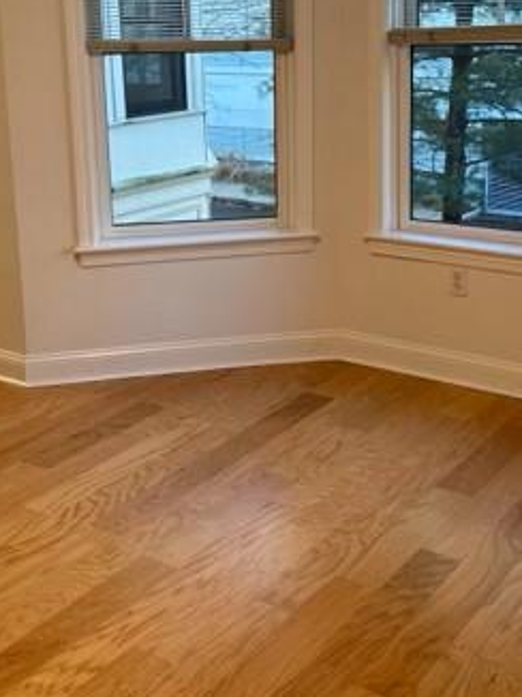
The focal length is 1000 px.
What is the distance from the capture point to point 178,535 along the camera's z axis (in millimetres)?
2918

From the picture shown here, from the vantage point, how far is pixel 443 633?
8.14 ft

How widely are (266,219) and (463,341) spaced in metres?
0.93

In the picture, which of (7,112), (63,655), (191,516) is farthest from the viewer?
(7,112)

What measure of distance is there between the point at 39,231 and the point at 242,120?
91 cm

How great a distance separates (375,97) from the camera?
148 inches

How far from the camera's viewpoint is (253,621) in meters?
2.54

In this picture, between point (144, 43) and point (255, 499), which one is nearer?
point (255, 499)

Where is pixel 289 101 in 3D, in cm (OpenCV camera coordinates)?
(11, -98, 386)

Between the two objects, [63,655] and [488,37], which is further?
[488,37]

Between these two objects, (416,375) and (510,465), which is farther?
(416,375)

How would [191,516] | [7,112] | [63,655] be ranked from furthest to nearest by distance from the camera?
[7,112] > [191,516] > [63,655]

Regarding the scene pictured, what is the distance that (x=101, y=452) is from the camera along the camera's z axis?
3430 mm

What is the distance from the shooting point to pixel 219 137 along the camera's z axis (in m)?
3.94

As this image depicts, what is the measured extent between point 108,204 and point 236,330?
0.73m

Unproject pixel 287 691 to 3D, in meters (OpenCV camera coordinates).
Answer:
(0.06, 0.75, 2.30)

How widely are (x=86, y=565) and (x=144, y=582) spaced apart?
0.61ft

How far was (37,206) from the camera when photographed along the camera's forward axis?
3797 mm

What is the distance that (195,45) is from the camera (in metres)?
3.72

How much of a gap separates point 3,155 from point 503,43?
6.27 feet

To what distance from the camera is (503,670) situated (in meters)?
2.35

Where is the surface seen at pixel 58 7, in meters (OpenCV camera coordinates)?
(-0.75, -1.26, 3.57)

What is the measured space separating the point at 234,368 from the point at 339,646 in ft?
5.89
